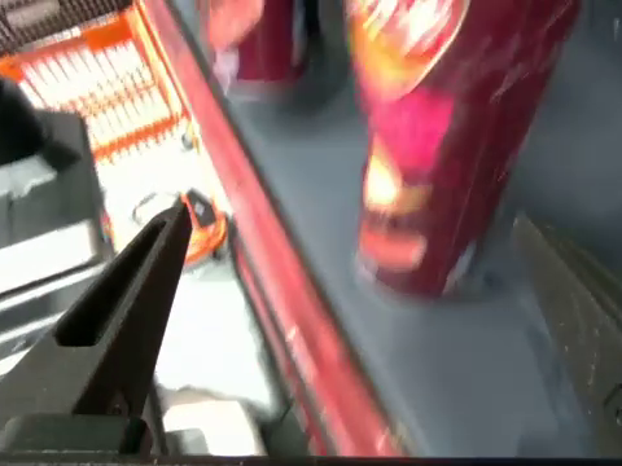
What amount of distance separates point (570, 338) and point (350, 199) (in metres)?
0.194

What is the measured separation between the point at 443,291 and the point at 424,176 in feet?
0.311

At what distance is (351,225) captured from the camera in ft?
0.875

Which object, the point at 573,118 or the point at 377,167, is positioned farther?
the point at 573,118

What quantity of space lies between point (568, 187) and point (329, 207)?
154 millimetres

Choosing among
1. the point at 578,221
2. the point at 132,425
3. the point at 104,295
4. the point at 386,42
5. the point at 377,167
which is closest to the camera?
the point at 132,425

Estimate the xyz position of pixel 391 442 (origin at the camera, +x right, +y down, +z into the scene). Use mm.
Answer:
(38, 98, 197)

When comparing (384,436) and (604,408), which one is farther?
(384,436)

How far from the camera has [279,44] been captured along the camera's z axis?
25.0cm

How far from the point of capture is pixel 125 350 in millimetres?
84

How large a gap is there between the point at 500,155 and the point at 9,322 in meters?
0.430

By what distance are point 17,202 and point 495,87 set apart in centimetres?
49.8

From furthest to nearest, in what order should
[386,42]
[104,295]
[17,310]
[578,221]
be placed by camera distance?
[17,310], [578,221], [386,42], [104,295]

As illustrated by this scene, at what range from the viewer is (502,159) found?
14.6 cm

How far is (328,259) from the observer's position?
0.254 metres

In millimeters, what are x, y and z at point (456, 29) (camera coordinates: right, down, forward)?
(37, -52, 106)

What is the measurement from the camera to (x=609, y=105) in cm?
29.9

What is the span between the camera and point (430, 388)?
0.206 meters

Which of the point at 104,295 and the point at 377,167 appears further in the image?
the point at 377,167

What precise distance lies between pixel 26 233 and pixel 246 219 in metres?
0.272

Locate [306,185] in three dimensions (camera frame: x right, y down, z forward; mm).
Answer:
(-3, -32, 289)

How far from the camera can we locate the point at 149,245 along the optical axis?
10.5cm

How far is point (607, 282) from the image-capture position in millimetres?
88
